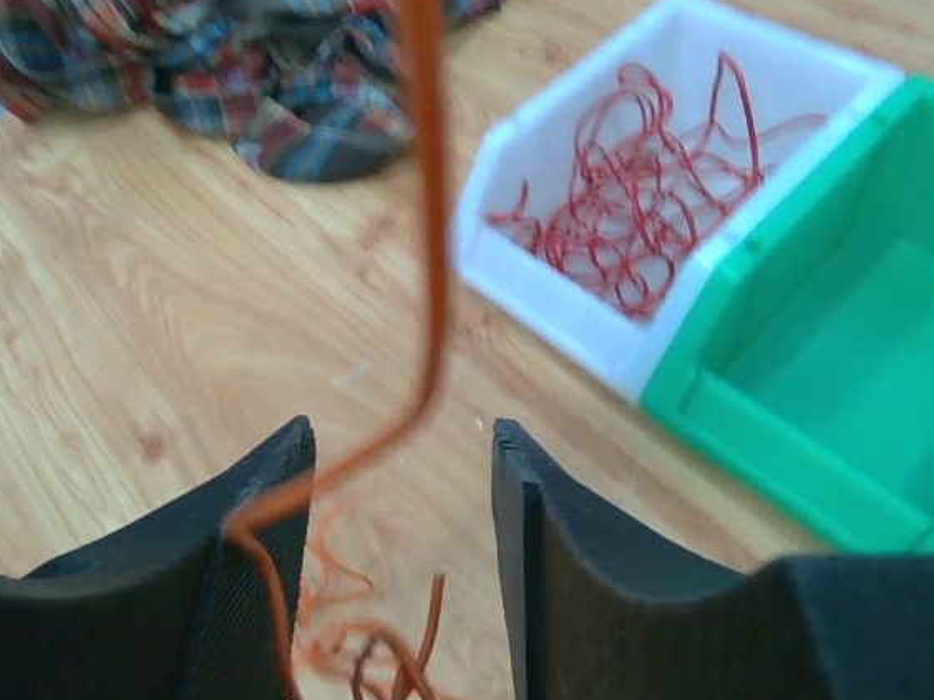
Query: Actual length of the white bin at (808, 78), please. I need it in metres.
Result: about 0.189m
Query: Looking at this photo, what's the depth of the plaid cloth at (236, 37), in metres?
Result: about 0.443m
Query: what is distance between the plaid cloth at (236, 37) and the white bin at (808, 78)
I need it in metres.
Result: about 0.326m
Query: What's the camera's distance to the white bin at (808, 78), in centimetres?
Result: about 32.7cm
